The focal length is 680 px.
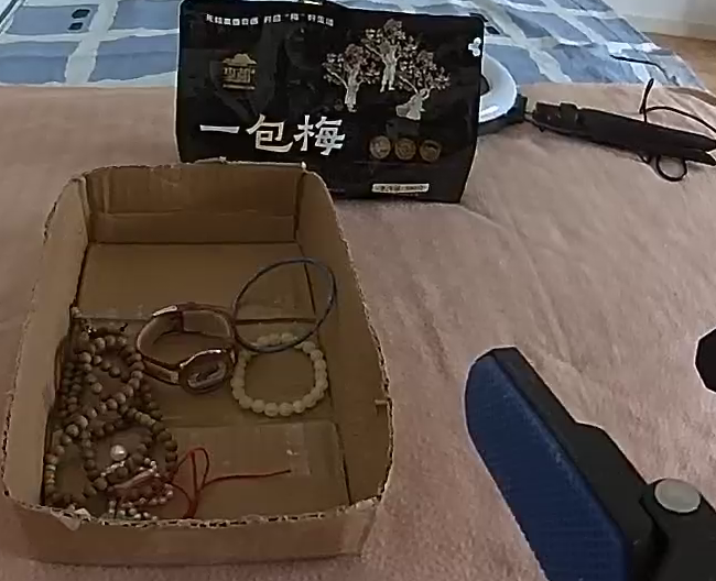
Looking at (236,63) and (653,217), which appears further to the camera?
(653,217)

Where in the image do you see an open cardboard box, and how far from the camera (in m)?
(356,332), 0.370 m

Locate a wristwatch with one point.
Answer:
[186,344]

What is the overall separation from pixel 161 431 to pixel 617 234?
1.325 ft

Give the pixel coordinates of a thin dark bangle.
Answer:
(284, 299)

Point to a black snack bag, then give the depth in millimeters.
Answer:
[328,97], 503 millimeters

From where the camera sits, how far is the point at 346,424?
36.6 centimetres

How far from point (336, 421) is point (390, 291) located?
12.4 cm

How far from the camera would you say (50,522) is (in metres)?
0.254

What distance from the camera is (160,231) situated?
46.2 cm

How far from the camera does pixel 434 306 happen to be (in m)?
0.468

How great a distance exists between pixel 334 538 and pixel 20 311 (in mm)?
252

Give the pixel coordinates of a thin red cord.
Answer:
[242, 472]

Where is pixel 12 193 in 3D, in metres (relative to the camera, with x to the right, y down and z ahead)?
(-0.273, -0.073, 0.488)

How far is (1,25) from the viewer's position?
2.544ft

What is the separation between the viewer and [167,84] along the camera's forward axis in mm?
670

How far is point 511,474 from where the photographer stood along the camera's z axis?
0.104 m

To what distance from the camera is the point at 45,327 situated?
34.8 cm

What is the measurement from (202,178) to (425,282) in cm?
17.3

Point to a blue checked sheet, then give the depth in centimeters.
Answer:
[141, 4], 85.0 centimeters

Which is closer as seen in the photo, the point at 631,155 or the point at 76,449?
the point at 76,449

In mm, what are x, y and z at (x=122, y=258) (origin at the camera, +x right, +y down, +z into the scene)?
(-162, -21, 452)
